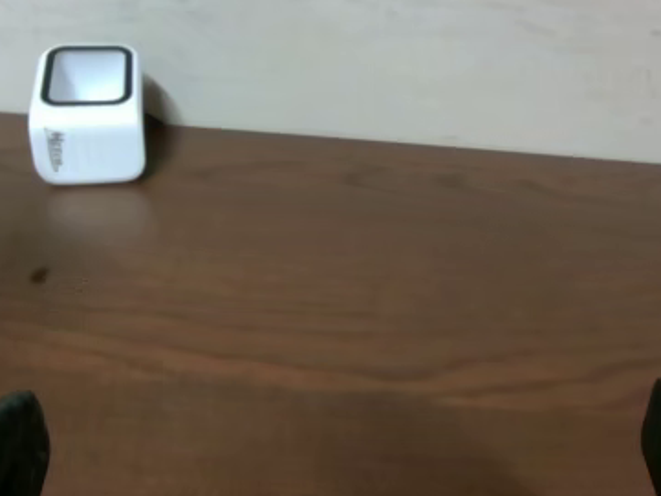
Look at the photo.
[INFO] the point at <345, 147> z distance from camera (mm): 585
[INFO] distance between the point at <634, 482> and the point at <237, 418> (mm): 195
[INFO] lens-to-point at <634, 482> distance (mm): 286
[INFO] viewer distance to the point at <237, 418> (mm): 305
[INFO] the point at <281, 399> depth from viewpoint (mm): 316
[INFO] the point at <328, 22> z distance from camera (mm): 538
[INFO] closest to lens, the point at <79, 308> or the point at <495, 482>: point at <495, 482>
